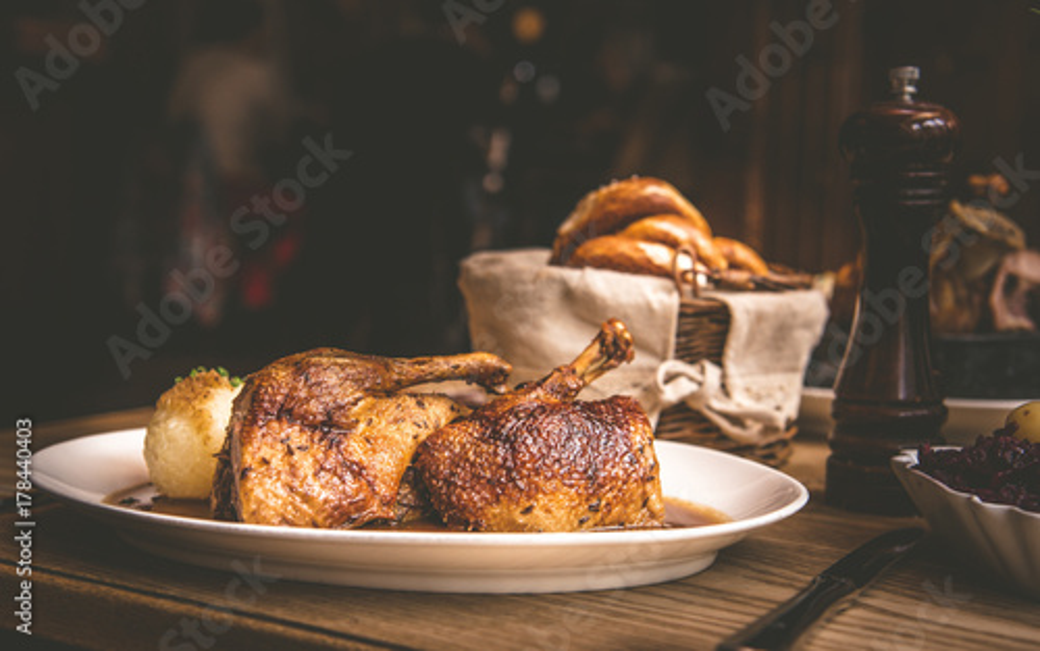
**Question:** Would you say the white oval plate at column 433, row 548 lies more than 26 cm from where the camera is?
**Answer:** Yes

**Question:** I'm trying to tell which is farther from the camera, the bread roll at column 620, row 213 or the pepper mill.
**Answer:** The bread roll

**Question:** Which is more close to camera, the white cloth napkin or the potato dumpling at column 190, row 433?
**Answer:** The potato dumpling

**Question:** Give me the range from the camera to point column 874, row 198. [cm]
**Answer:** 67.9 cm

**Question:** In this picture, how far from the camera is point column 689, row 477 in cm?
**Answer:** 64.9 cm

**Question:** Depth estimate for point column 716, row 469, please. [cm]
**Answer:** 65.0 cm

**Question:** is point column 622, row 510 further away than 20 cm from cam
**Answer:** Yes

